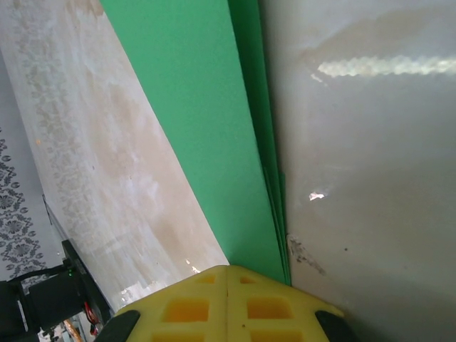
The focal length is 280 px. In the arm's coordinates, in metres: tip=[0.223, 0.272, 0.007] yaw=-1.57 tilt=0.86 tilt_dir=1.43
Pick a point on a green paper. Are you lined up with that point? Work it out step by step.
Green paper: pixel (178, 42)
Where the gripper would land if lowered straight down: (232, 278)
Error right in the image ≈ -0.012 m
Error up in the image ≈ 0.072 m
Image right, in the arm's axes = (cos(yaw), sin(yaw)) = (cos(-1.57), sin(-1.57)) = (0.001, -1.000)
Image up, in the arm's axes = (-sin(yaw), cos(yaw)) = (1.000, 0.001)
Move = error right · image right + error up · image up = -0.012 · (0.001, -1.000) + 0.072 · (1.000, 0.001) = (0.072, 0.012) m
Goal = tip + move = (0.223, 0.272) + (0.072, 0.012) = (0.295, 0.284) m
Distance to move = √(0.072² + 0.012²) = 0.073 m
Lined up (within 0.02 m)? 0.073 ≥ 0.02, so no
